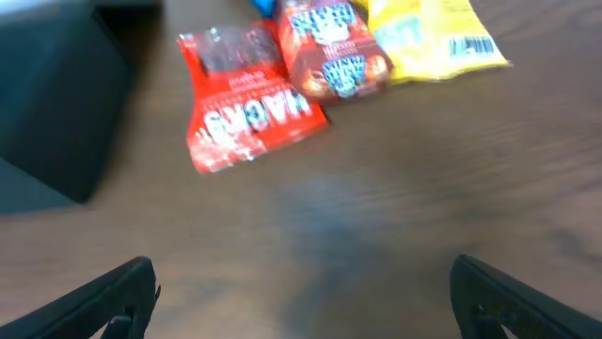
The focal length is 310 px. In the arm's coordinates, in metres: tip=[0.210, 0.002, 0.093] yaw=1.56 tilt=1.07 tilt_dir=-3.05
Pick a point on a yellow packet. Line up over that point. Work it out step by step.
Yellow packet: pixel (431, 34)
Going straight down, the gripper lands at: (330, 330)
Offset right in the image ≈ 0.107 m
Offset up in the image ≈ 0.231 m
Image right, in the arm's axes = (cos(yaw), sin(yaw)) = (cos(1.56), sin(1.56)) = (0.011, 1.000)
Image up, in the arm's axes = (-sin(yaw), cos(yaw)) = (-1.000, 0.011)
Move = offset right × image right + offset up × image up = 0.107 × (0.011, 1.000) + 0.231 × (-1.000, 0.011) = (-0.230, 0.110) m
Goal = tip + move = (0.210, 0.002) + (-0.230, 0.110) = (-0.020, 0.112) m
Length of the move = √((-0.230)² + 0.110²) = 0.255 m
Lined up before the move (within 0.02 m)? 0.255 ≥ 0.02, so no
